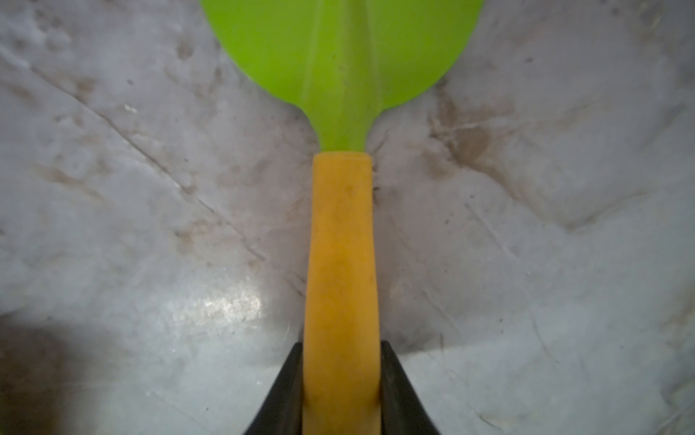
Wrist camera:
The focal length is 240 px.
(1) Report the point-to-point distance between pixel (387,196) and pixel (91,195). [mm]
Solution: 94mm
(2) In terms of distance from the camera, by what margin does pixel (485,363) exceed pixel (432,81)? [mm]
Solution: 38mm
(3) Compute the depth of pixel (150,58) in camera coordinates. [mm]
Solution: 68mm
(4) Checking: how far is pixel (288,163) from my camera right now? [mm]
Solution: 78mm
(5) What distance separates pixel (387,196) from the camera? [mm]
Solution: 83mm
(6) Guess how far pixel (80,121) is from the lens. [mm]
Solution: 71mm
(7) Please tell me the depth of pixel (91,195) as seen from the camera. [mm]
Solution: 76mm
